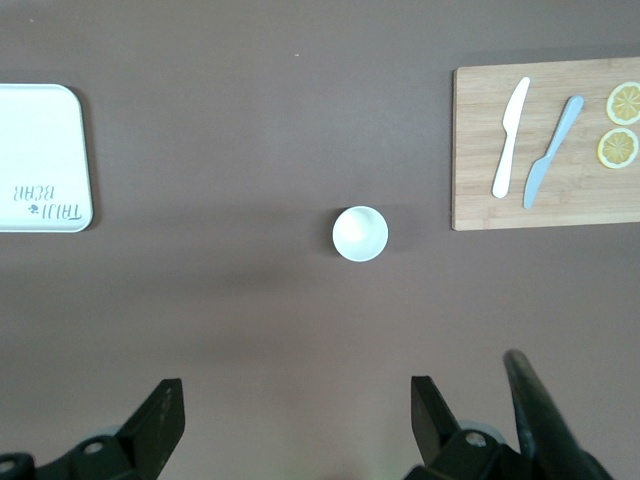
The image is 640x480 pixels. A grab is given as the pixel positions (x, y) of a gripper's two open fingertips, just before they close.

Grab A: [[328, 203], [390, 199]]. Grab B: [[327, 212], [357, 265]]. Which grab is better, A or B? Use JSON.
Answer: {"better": "B", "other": "slips"}

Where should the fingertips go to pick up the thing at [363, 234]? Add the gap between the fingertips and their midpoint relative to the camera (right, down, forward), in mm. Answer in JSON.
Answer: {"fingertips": [[330, 243], [386, 215]], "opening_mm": 90, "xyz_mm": [52, -17, 561]}

